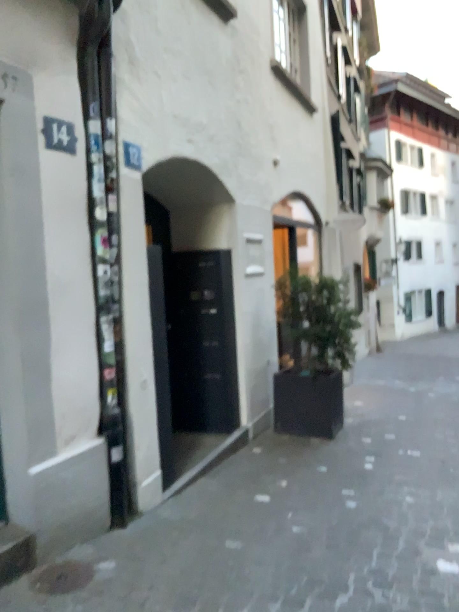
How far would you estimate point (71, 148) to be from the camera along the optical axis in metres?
2.76

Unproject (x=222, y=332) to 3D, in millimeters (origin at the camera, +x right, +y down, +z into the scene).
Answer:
(-57, 304, 4766)

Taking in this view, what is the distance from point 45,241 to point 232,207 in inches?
97.7

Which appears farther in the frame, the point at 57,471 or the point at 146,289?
the point at 146,289

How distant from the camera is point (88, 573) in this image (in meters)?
2.42

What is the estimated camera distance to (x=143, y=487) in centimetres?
331

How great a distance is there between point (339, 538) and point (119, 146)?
2.59 meters

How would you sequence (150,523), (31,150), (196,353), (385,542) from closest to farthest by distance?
(31,150) → (385,542) → (150,523) → (196,353)

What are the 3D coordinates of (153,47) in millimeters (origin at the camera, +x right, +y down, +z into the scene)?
(-505, -1681, 3457)

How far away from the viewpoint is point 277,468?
4.13 meters

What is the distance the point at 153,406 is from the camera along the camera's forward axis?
11.2 feet

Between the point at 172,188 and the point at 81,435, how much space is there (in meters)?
2.44

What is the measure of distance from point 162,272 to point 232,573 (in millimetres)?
2920

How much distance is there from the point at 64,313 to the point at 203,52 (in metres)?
2.66

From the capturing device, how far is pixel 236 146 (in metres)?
4.80

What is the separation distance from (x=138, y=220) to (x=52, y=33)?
1089mm

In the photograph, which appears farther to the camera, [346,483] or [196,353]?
[196,353]

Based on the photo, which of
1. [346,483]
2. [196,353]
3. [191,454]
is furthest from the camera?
[196,353]

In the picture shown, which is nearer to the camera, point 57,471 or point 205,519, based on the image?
point 57,471

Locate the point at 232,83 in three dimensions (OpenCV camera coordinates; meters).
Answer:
(0.03, -1.98, 4.74)

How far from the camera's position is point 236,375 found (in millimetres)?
4844

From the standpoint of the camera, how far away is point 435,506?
11.0ft

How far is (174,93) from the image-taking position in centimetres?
375
